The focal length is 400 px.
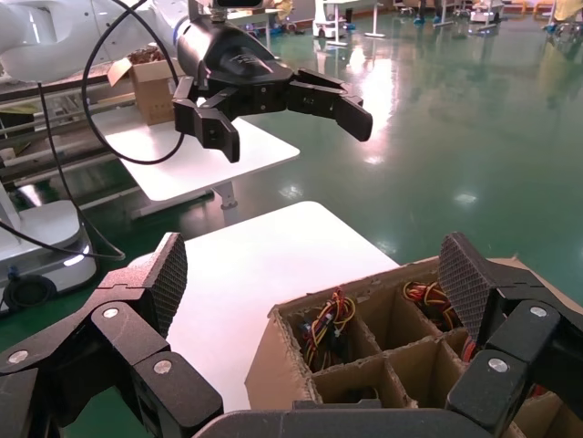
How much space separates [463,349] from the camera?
42.5cm

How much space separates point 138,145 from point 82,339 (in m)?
1.514

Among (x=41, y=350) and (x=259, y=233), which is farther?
(x=259, y=233)

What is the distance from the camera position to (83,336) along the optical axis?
0.097 meters

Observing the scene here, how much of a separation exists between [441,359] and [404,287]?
0.099 m

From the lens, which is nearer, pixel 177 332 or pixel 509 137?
pixel 177 332

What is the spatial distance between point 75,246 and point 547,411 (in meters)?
1.689

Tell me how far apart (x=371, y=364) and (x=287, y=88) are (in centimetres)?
28.4

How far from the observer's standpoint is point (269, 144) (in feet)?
4.741

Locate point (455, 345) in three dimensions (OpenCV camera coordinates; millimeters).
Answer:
(177, 137, 430)

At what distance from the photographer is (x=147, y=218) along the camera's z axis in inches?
83.94

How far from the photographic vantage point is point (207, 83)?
0.332m

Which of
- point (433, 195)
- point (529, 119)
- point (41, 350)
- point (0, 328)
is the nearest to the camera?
point (41, 350)

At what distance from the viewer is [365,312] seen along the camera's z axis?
0.505 meters

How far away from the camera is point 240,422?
64 millimetres

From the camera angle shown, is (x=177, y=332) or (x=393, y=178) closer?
(x=177, y=332)

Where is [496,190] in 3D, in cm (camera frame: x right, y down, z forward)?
(113.6, -15.9, 221.8)

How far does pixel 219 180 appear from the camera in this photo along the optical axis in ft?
4.034

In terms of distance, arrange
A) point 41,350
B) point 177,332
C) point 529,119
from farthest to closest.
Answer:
point 529,119 → point 177,332 → point 41,350

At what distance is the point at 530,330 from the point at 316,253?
0.874 metres

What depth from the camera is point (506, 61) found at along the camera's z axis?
442.9 cm

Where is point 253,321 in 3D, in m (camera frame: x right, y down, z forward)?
(-0.076, 0.204, 0.789)

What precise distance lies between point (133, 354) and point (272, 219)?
1.009 meters
